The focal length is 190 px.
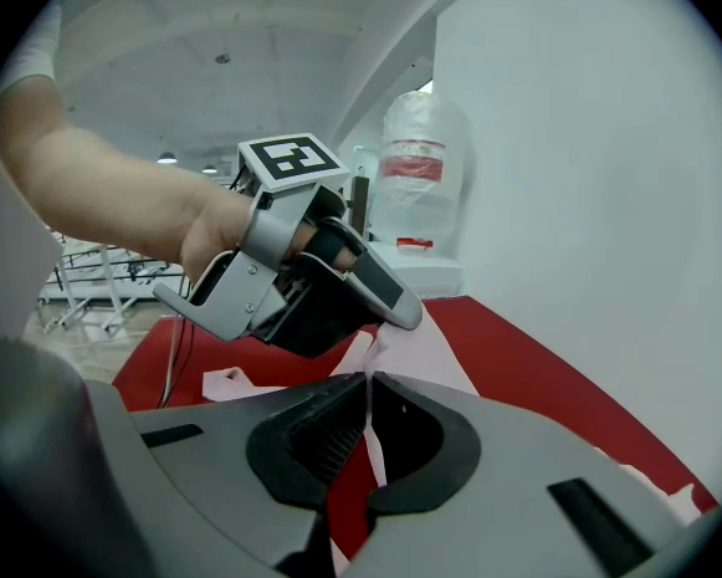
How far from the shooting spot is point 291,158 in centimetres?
10.9

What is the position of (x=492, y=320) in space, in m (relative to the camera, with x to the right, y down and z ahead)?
(0.328, 0.080, 0.408)

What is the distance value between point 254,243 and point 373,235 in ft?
1.66

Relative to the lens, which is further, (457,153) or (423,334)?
(457,153)

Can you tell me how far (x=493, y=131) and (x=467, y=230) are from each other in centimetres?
31.6

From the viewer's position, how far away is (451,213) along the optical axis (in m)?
0.46

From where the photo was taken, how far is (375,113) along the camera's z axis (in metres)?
2.00

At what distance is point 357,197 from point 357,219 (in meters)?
0.22

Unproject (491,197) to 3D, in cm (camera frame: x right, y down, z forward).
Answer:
(36.2, -25.5, 42.4)

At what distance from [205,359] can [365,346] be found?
0.25m

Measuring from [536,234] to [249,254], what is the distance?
526 mm

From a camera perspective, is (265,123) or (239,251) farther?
(265,123)

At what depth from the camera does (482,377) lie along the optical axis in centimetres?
24.8

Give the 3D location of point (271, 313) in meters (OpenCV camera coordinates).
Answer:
(-0.052, 0.015, 0.104)

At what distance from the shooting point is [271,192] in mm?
94

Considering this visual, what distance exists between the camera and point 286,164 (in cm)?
10.5

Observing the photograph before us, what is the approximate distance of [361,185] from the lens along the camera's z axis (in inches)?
66.23

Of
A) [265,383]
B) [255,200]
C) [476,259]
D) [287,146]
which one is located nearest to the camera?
[255,200]

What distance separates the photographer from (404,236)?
1.623ft

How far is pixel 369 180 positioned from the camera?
1.81 m

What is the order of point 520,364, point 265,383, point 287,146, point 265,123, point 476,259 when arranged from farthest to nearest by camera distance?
1. point 265,123
2. point 476,259
3. point 520,364
4. point 265,383
5. point 287,146

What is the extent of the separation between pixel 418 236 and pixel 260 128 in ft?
16.54
